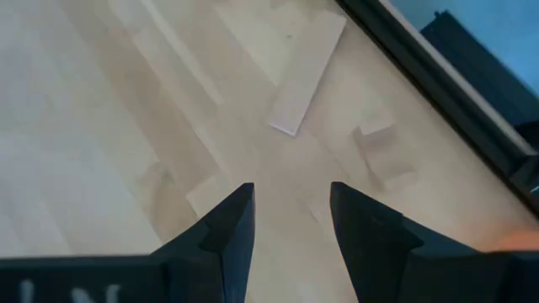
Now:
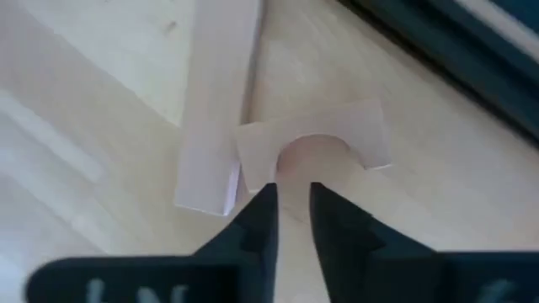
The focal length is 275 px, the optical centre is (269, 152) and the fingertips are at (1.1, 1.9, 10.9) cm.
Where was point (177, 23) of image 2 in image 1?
[291, 36]
